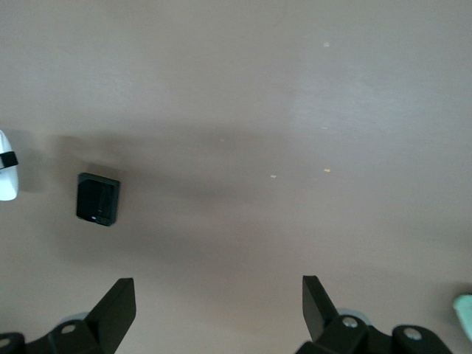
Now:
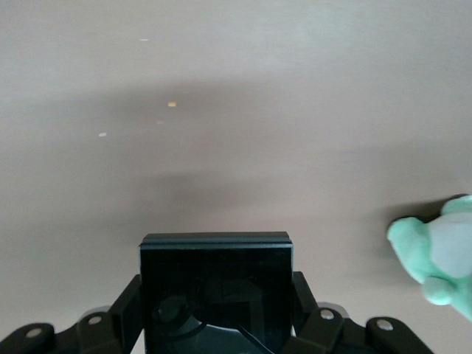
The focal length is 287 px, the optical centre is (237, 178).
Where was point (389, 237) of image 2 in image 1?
[455, 306]
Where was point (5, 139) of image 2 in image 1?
[208, 162]
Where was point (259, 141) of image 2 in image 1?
[377, 209]
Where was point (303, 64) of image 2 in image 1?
[422, 168]
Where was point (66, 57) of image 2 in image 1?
[271, 125]
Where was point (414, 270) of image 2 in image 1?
out of view
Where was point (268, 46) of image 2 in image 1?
[402, 152]
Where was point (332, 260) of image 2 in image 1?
[404, 311]
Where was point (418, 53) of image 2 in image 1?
out of view
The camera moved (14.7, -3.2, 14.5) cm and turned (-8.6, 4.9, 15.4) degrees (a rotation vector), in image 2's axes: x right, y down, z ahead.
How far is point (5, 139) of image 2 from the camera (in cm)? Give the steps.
Match in image 1: (208, 162)
Lens distortion: small
Corrected for the turn = (208, 162) rotated by (8.6, -4.9, -15.4) degrees = (173, 130)
Parallax in x = 173 - 5 = 168 px
Pixels from centre = 173 - 237 = -64 px
Depth = (focal length · move right - pixels from centre · move ahead) / parallax = (287 · 14.7 - (-64) · 14.5) / 168 = (4218.9 - (-928)) / 168 = 5146.9 / 168 = 30.6 cm
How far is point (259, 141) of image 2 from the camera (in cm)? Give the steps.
Match in image 1: (377, 209)
Lens distortion: small
Corrected for the turn = (377, 209) rotated by (8.6, -4.9, -15.4) degrees = (346, 132)
Parallax in x = 346 - 259 = 87 px
Pixels from centre = 346 - 237 = 109 px
Depth = (focal length · move right - pixels from centre · move ahead) / parallax = (287 · 14.7 - 109 · 14.5) / 87 = (4218.9 - 1580.5) / 87 = 2638.4 / 87 = 30.3 cm
